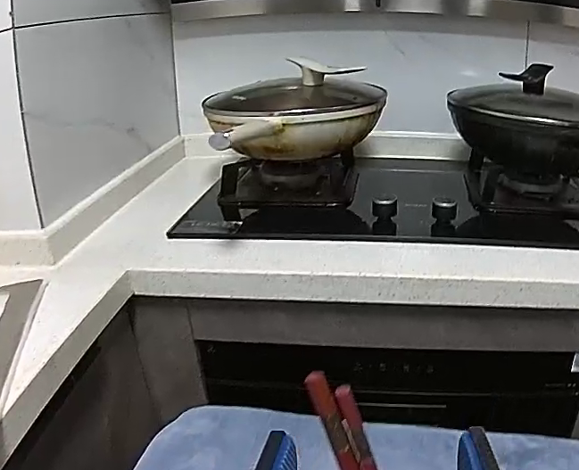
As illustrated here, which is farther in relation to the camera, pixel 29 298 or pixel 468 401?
pixel 468 401

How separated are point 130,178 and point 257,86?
0.994ft

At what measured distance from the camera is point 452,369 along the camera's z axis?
75.3 cm

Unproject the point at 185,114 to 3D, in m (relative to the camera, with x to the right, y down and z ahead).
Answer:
(-0.255, -0.291, 1.289)

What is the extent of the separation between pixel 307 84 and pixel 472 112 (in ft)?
0.917

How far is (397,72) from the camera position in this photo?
3.806 feet

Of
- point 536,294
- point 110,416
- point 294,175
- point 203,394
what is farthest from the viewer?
point 294,175

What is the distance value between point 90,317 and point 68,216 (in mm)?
243

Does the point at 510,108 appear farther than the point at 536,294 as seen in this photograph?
Yes

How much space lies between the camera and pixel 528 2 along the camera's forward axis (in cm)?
98.1

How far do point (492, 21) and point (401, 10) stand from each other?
0.670 ft

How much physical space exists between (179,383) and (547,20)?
100.1 centimetres

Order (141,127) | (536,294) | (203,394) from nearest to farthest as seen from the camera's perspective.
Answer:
(536,294), (203,394), (141,127)

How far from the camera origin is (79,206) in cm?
87.8

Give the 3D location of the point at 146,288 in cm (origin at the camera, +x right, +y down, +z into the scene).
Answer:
(-20.6, 7.2, 76.7)

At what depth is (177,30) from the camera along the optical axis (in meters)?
1.208

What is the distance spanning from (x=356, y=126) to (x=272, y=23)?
43.6 cm

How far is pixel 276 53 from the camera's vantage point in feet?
3.917

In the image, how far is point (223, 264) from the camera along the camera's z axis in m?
0.754

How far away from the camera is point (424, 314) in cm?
71.8

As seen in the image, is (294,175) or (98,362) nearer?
(98,362)

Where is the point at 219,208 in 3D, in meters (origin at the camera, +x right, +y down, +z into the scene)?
(-0.119, -0.047, 0.934)

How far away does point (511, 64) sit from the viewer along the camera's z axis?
1100 millimetres
